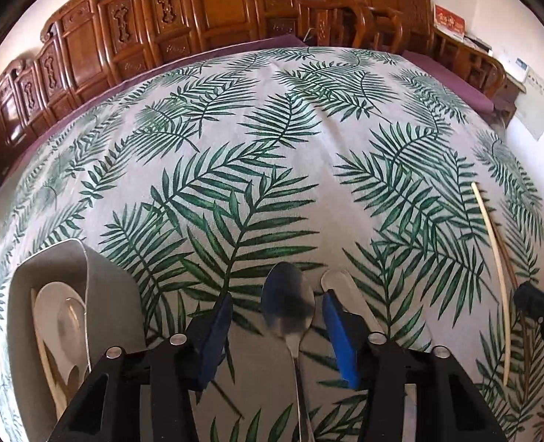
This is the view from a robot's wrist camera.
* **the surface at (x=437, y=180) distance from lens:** 17 centimetres.
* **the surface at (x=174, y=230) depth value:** 15 centimetres.
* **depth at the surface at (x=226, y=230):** 15 centimetres.
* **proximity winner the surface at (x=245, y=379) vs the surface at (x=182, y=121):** The surface at (x=245, y=379).
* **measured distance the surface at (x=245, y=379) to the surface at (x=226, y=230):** 10 centimetres.
